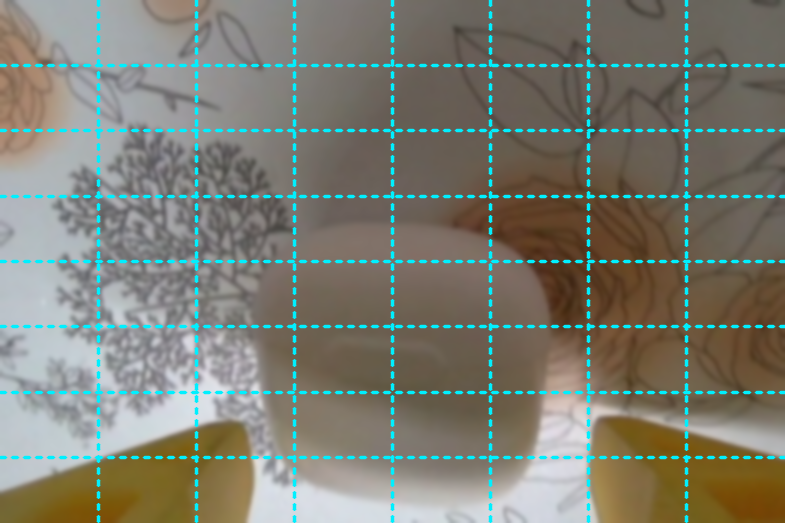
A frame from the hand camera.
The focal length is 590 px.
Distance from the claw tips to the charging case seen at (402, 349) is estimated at 1.8 cm.
